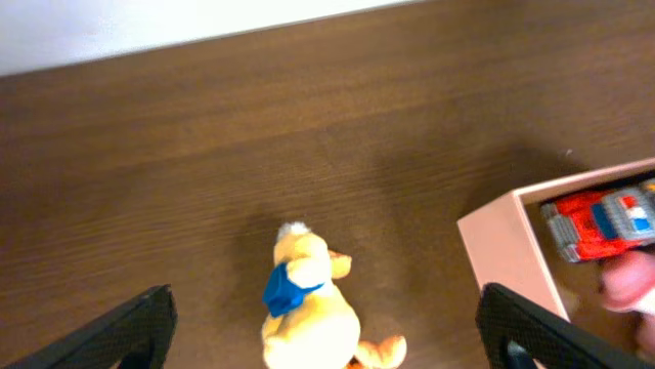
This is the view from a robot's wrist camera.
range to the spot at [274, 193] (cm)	34.3
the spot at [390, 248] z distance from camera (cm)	32.6
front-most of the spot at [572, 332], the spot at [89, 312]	spot at [572, 332]
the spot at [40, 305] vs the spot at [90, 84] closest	spot at [40, 305]
